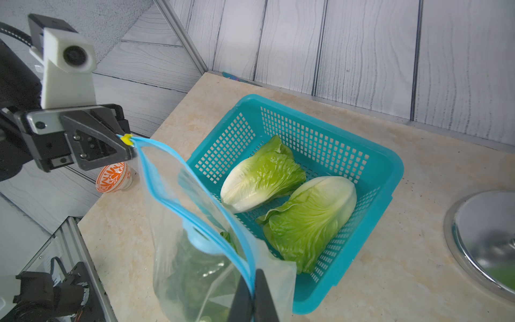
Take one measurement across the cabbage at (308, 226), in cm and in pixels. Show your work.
Actual size ~ 14.7 cm
Edges: (277, 250), (355, 191)
Size in pixels = sqrt((355 - 277)**2 + (250 - 191)**2) = 98 px
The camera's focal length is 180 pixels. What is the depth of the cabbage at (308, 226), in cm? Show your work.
Depth = focal length * actual size / size in pixels = 180 * 14.7 / 98 = 27.0 cm
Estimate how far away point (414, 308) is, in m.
0.26
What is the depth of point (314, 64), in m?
0.43
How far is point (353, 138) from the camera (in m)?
0.29
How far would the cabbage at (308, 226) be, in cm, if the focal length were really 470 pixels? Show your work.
Depth = focal length * actual size / size in pixels = 470 * 14.7 / 98 = 70.5 cm
